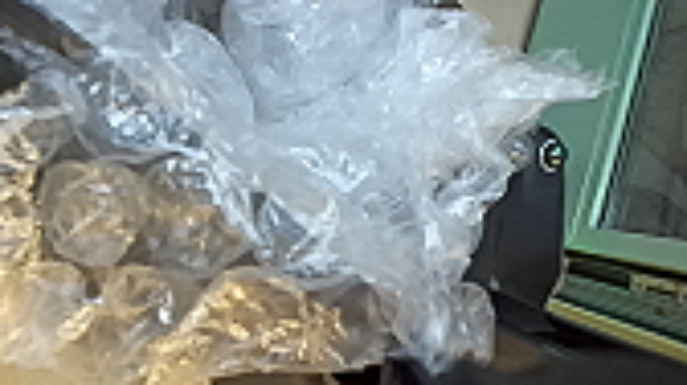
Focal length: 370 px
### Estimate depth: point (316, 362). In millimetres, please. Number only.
128

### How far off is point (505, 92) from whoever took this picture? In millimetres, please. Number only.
150

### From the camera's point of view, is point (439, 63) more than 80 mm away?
Yes

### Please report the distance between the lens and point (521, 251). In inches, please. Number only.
22.5

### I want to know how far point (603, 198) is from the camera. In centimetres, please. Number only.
68.8

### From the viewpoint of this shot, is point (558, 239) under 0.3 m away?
No

